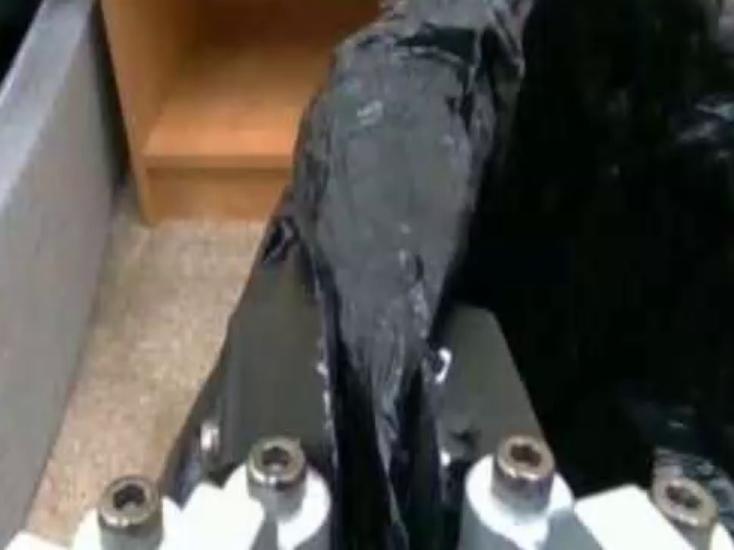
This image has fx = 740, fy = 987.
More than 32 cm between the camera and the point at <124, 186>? yes
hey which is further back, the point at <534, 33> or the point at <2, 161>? point at <2, 161>
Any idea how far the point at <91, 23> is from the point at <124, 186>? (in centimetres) 15
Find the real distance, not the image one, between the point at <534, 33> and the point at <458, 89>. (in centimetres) 4
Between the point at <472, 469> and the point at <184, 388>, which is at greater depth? point at <184, 388>
